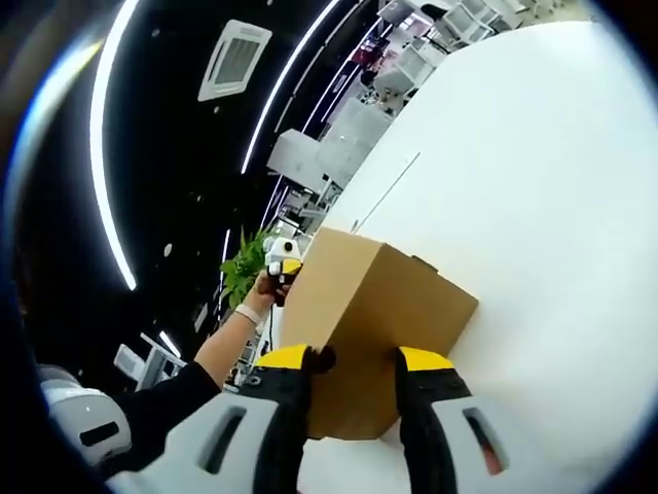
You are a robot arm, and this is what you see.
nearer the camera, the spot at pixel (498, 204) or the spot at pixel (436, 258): The spot at pixel (498, 204)
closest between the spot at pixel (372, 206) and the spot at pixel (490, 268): The spot at pixel (490, 268)
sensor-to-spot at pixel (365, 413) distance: 113 mm
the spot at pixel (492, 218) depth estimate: 149 mm
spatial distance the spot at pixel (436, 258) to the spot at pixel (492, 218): 75 mm
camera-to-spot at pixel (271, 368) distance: 85 mm
